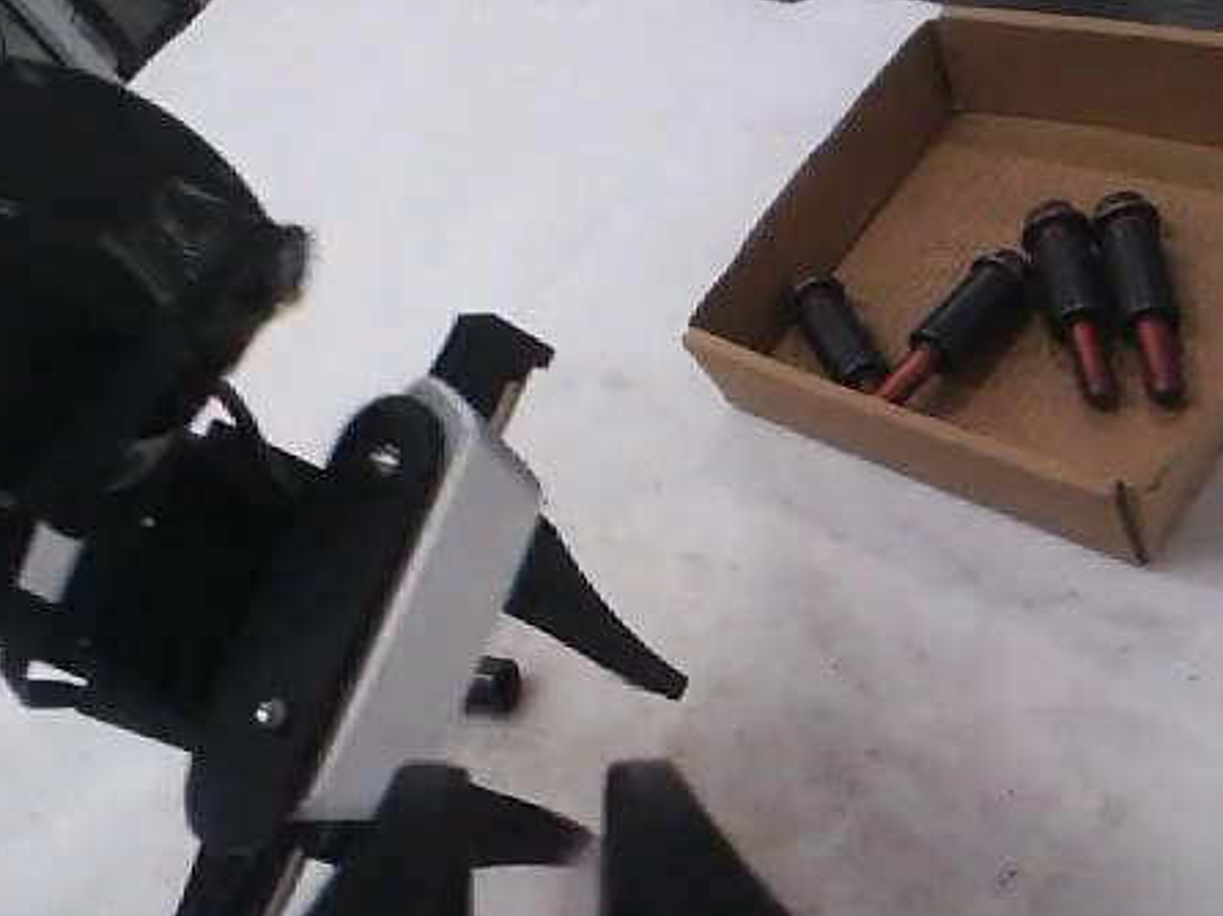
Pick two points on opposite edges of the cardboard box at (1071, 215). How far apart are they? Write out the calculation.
Physical size ≈ 16.1 cm
Endpoints: (899, 471), (1193, 34)
Apparent size = √((1193 − 899)² + (471 − 34)²) = 527 px
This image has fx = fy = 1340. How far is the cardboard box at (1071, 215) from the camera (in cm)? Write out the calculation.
Distance from the camera = focal length × physical size ÷ apparent size = 1340 × 16.1 ÷ 527 = 40.9 cm
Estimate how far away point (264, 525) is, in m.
0.254
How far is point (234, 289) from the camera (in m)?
0.225
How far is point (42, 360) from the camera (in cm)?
22.6
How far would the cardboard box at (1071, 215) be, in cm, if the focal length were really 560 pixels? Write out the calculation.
Distance from the camera = focal length × physical size ÷ apparent size = 560 × 16.1 ÷ 527 = 17.1 cm
